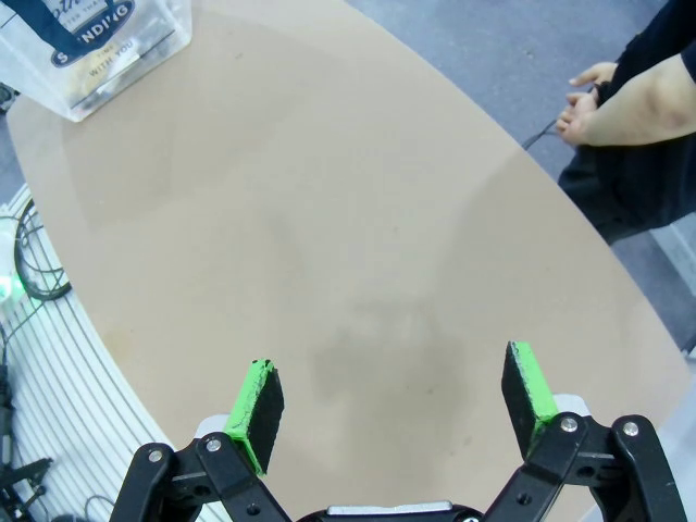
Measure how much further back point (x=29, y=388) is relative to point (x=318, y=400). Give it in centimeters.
It's 9.4 centimetres farther away.
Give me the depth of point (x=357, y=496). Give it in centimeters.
I'd say 41.0 centimetres.
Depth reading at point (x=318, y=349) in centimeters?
That's 44.7 centimetres.
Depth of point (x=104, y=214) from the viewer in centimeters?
It's roughly 47.9 centimetres from the lens.
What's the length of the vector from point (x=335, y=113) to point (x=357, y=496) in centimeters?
roughly 50.1 centimetres
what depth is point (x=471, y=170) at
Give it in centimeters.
I'd say 50.1 centimetres.
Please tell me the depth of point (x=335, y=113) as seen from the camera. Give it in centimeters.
Maybe 53.0 centimetres.
